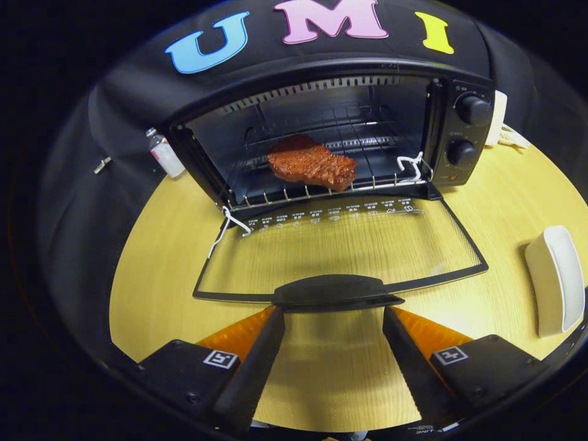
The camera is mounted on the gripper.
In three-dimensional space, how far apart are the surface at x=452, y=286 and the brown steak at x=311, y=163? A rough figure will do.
Approximately 20cm.
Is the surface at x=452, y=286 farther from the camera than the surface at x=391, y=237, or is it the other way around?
The surface at x=391, y=237.
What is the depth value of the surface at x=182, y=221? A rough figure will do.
Approximately 36cm.
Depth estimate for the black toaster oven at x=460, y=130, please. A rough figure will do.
Approximately 13cm.
